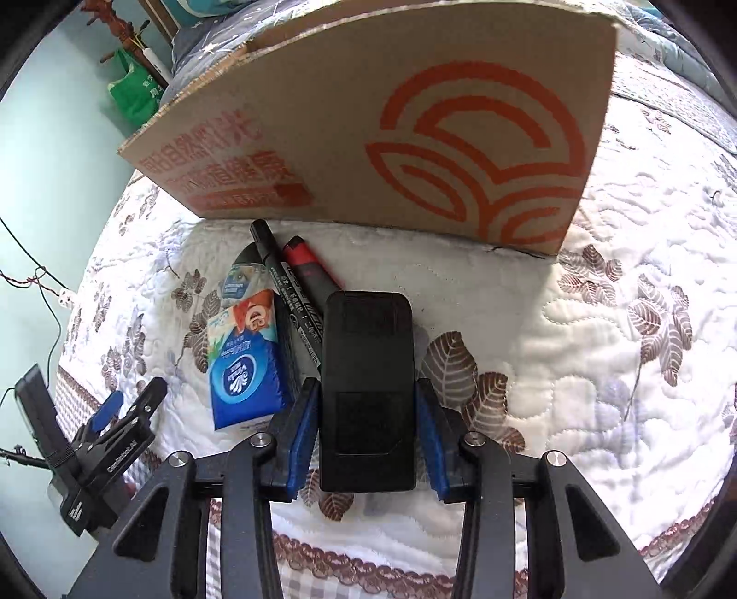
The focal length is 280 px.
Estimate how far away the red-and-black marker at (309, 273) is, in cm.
17.4
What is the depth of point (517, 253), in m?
0.139
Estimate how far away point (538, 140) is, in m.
0.072
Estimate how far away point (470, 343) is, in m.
0.132
